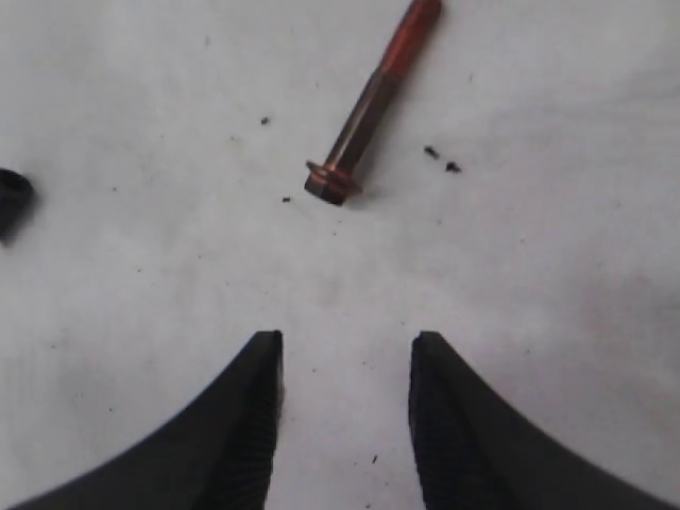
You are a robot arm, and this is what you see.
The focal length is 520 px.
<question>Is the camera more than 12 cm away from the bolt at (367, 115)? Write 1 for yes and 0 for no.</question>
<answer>1</answer>
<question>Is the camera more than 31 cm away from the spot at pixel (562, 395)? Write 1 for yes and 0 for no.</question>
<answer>0</answer>
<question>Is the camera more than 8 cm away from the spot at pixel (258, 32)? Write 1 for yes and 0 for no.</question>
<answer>1</answer>
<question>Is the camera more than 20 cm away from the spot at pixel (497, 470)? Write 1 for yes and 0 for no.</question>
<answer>0</answer>
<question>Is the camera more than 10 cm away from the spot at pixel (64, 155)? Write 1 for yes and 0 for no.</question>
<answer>1</answer>
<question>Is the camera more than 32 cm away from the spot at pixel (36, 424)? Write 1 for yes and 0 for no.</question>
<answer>0</answer>
